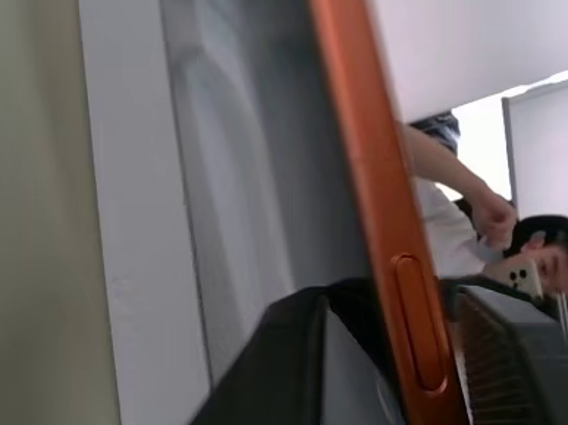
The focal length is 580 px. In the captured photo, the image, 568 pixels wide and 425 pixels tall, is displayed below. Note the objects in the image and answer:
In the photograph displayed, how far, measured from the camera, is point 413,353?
9.0 centimetres

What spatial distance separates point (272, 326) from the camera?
0.080 meters

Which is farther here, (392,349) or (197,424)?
(392,349)

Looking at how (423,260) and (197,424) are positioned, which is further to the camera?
(423,260)

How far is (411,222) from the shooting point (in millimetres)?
98

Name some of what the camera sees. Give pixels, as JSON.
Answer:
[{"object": "person", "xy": [512, 248]}]

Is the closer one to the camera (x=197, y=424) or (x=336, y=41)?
(x=197, y=424)

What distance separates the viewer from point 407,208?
96 mm

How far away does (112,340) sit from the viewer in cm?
14.5

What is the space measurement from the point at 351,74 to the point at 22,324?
8.4 centimetres

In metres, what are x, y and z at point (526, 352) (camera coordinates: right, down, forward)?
(0.030, 0.018, 0.070)

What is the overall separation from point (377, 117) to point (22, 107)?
0.282ft

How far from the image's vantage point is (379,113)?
0.336 feet

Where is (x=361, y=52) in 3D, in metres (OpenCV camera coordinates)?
(0.014, -0.029, 0.105)

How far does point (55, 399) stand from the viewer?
128mm

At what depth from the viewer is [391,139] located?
0.102 m

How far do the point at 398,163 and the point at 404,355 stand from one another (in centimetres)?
3.2

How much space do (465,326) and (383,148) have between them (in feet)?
0.110
